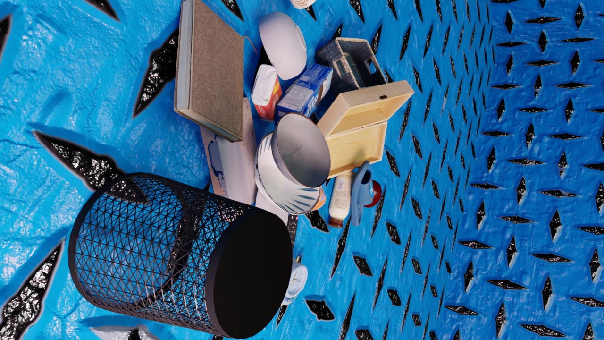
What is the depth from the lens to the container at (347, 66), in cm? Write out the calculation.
Edges: (336, 37), (360, 88)
True span across the line of sight ≈ 14.7 cm
Span in the image = √((360 - 336)² + (88 - 37)²) = 56 px
Focal length ≈ 430 px
Depth = focal length · true span / span in the image = 430 · 14.7 / 56 = 112.9 cm
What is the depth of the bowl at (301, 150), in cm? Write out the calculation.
Edges: (300, 114), (300, 185)
True span across the line of sight ≈ 13.7 cm
Span in the image = 185 - 114 = 71 px
Depth = focal length · true span / span in the image = 430 · 13.7 / 71 = 83.0 cm
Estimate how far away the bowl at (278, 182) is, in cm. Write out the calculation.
Edges: (257, 148), (311, 210)
True span across the line of sight ≈ 16.8 cm
Span in the image = √((311 - 257)² + (210 - 148)²) = 82 px
Depth = focal length · true span / span in the image = 430 · 16.8 / 82 = 88.1 cm
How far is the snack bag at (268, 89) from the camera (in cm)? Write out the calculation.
Edges: (274, 66), (260, 118)
True span across the line of sight ≈ 10.6 cm
Span in the image = √((274 - 260)² + (118 - 66)²) = 54 px
Depth = focal length · true span / span in the image = 430 · 10.6 / 54 = 84.4 cm
